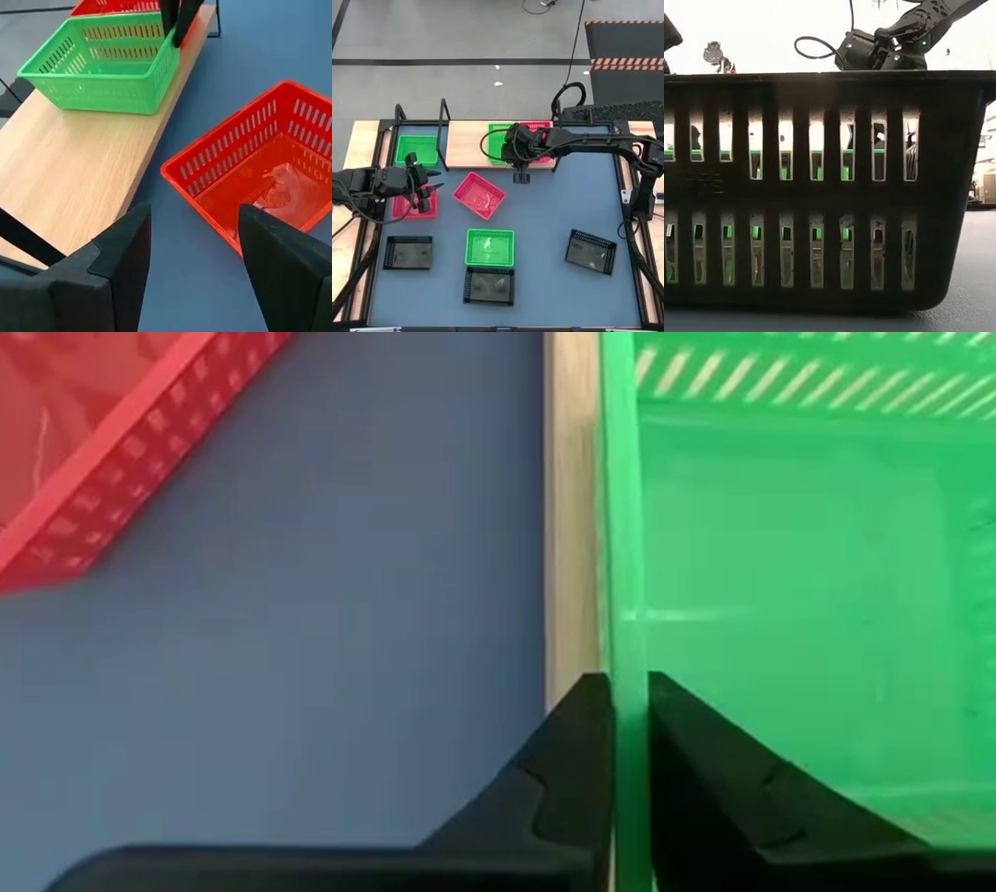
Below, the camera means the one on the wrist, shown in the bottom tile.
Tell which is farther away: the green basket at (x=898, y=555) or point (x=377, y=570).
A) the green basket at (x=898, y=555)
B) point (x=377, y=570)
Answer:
B
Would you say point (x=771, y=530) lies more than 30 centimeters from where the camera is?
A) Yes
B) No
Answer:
B
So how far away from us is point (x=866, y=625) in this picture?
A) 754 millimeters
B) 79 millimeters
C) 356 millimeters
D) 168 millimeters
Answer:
D
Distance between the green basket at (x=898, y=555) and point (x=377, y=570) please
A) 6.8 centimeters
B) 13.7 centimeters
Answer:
B
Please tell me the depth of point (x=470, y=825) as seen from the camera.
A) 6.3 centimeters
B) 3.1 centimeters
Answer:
A
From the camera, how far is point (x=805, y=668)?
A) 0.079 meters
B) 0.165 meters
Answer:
B
